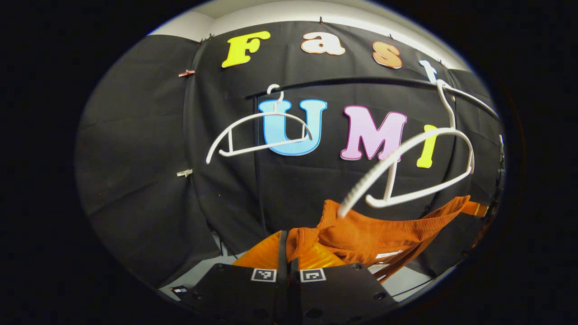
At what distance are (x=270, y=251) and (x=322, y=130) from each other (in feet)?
2.09

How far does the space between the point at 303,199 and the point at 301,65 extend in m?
0.82

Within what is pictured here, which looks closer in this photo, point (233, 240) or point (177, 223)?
point (177, 223)

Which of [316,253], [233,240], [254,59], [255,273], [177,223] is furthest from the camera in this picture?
[233,240]

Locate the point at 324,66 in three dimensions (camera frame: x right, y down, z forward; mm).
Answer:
(177, -564, 537)

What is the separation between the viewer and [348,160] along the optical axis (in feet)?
2.23

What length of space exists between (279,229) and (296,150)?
25.22 inches

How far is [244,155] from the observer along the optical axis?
0.72m

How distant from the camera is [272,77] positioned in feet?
1.91

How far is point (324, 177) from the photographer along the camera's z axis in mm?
730

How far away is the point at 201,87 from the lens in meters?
0.61

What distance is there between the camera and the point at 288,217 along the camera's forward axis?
87.0 cm

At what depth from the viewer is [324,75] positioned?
1.826 ft

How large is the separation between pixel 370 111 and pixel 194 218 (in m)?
1.32

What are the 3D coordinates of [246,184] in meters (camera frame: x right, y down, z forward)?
(-0.244, 0.115, 0.801)

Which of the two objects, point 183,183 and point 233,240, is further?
point 233,240

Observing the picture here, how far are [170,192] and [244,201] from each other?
49.3cm

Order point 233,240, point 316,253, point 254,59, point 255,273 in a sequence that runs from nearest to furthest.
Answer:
1. point 255,273
2. point 316,253
3. point 254,59
4. point 233,240

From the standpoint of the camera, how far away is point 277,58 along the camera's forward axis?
537 millimetres

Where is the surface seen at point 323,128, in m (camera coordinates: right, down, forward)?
(0.166, -0.202, 0.642)

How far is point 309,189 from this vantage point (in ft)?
2.52

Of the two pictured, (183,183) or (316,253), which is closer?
(316,253)

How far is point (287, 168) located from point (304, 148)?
0.14 meters
